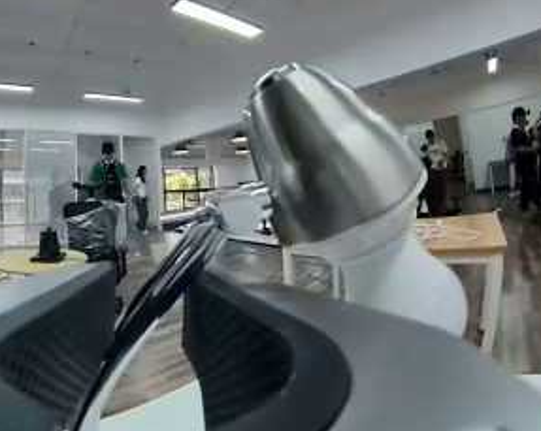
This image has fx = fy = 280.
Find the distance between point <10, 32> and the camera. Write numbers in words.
two hundred thirty-nine centimetres

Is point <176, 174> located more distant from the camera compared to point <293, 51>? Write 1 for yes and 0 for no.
1

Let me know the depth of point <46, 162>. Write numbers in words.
four hundred twelve centimetres

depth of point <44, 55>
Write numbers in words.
three hundred thirty-three centimetres

